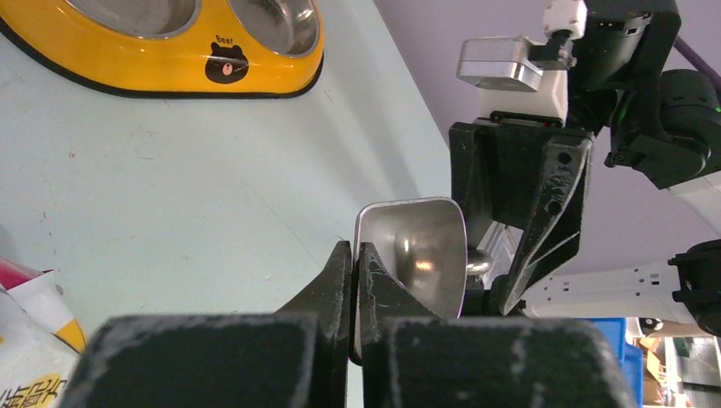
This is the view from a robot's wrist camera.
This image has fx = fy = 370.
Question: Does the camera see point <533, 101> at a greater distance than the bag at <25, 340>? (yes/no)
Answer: yes

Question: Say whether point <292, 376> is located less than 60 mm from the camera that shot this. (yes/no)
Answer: yes

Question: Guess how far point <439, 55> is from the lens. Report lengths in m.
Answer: 0.751 m

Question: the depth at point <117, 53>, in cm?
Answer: 33.4 cm

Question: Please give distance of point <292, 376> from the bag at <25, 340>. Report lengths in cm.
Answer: 14.0 cm

